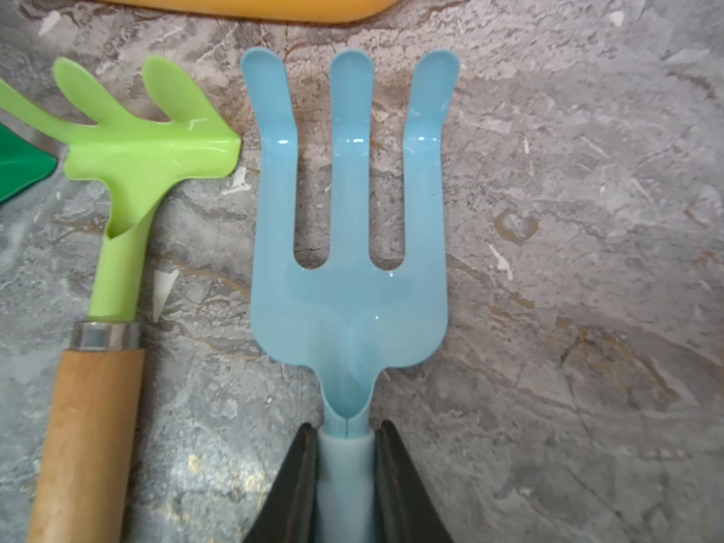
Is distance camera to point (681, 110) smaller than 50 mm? No.
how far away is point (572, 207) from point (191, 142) 147 mm.
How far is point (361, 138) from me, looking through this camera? 114 mm.
